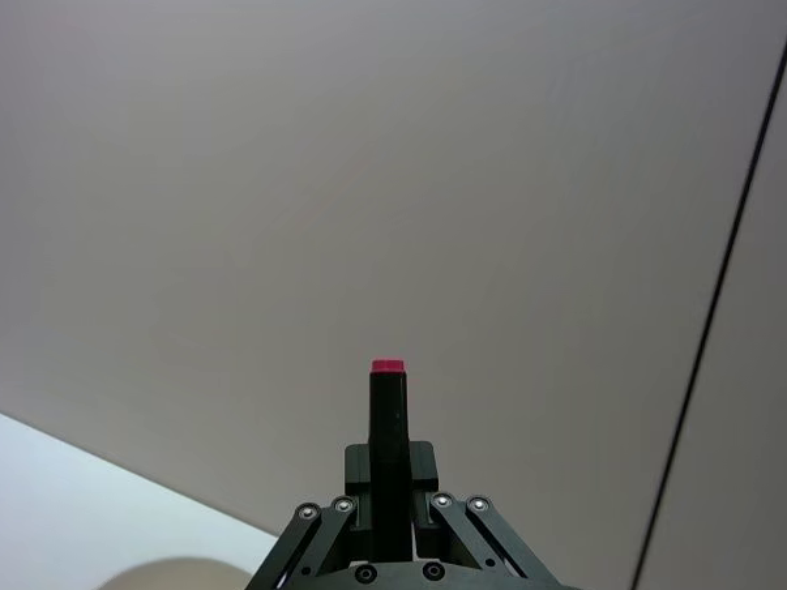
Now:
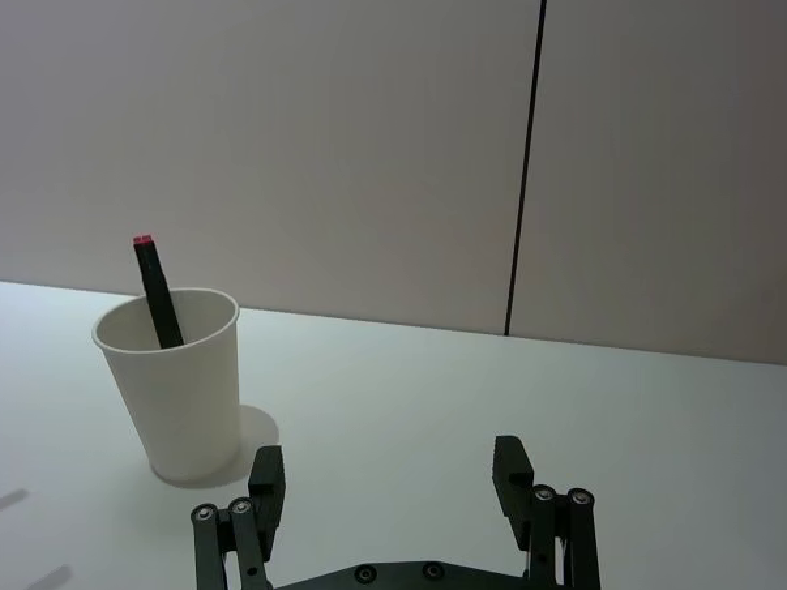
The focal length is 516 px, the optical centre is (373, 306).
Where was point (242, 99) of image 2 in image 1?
[340, 304]
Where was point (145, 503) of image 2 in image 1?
out of view
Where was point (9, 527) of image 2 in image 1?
out of view
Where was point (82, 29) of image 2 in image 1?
[201, 200]
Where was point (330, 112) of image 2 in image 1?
[436, 344]
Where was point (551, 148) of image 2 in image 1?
[706, 456]
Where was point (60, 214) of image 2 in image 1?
[108, 365]
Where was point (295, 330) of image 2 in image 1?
hidden
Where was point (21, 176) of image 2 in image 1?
[86, 317]
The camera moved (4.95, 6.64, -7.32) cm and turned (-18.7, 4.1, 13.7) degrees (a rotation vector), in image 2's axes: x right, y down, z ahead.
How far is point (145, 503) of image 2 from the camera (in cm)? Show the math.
Same point in image 1: out of view, so can't triangulate
Depth by eye ~ 34.2 cm
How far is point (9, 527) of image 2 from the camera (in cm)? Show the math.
Same point in image 1: out of view, so can't triangulate
Depth by eye ~ 32.7 cm
